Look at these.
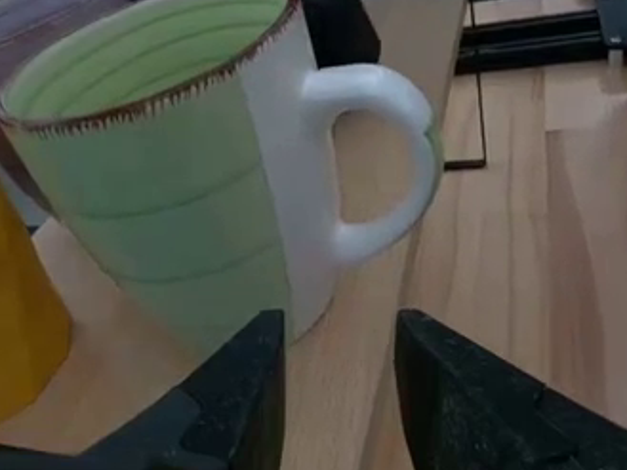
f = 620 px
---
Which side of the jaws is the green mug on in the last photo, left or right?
left
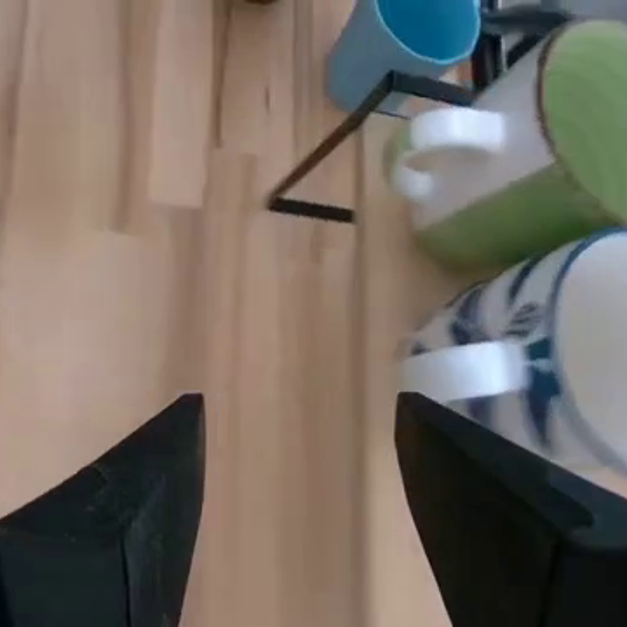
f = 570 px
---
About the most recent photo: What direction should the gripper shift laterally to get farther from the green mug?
left
